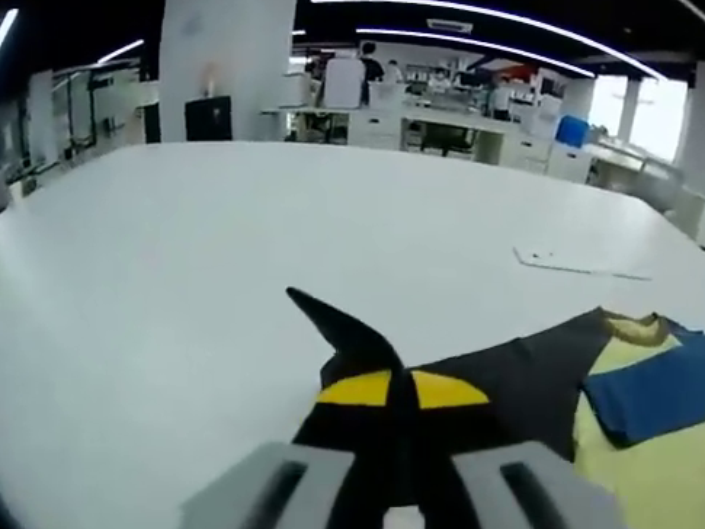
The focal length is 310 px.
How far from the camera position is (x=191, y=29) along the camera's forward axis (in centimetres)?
178.2

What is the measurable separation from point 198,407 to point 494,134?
264.5 centimetres

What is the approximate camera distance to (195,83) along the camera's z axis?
2.037 meters

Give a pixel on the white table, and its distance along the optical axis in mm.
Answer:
[210,252], 407 mm

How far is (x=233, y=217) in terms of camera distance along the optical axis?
502 mm

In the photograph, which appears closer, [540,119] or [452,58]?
[540,119]

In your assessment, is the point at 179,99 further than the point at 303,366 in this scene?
Yes

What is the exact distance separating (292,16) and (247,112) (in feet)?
4.328

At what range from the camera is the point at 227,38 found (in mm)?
1842

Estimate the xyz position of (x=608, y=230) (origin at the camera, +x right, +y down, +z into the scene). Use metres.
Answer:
(0.582, -0.070, 0.520)

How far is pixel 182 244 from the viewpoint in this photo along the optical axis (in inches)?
16.53

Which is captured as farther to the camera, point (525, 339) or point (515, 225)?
point (515, 225)

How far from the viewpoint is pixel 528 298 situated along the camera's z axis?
33.5 centimetres

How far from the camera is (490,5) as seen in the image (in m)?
3.170

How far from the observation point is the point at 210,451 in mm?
180

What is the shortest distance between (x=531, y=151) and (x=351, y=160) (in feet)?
6.082

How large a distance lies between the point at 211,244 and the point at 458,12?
248.82 inches

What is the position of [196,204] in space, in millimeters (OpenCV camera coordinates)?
(-314, -113, 549)
